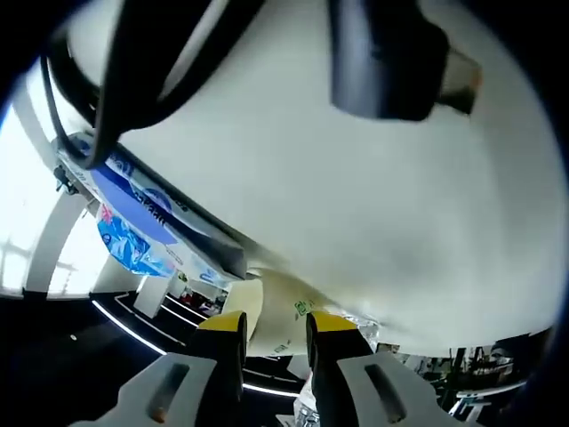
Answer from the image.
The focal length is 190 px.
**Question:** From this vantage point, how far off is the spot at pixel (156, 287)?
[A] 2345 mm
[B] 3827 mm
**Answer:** B

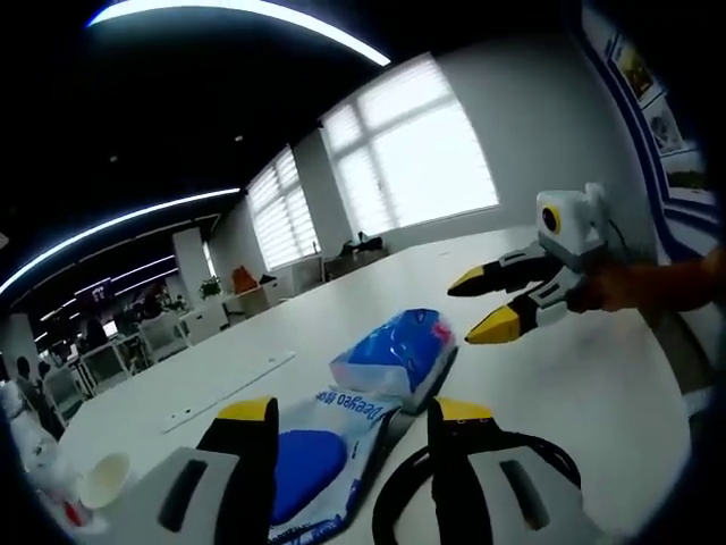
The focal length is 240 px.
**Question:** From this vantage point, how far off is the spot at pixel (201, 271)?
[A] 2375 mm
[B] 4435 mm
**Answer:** B

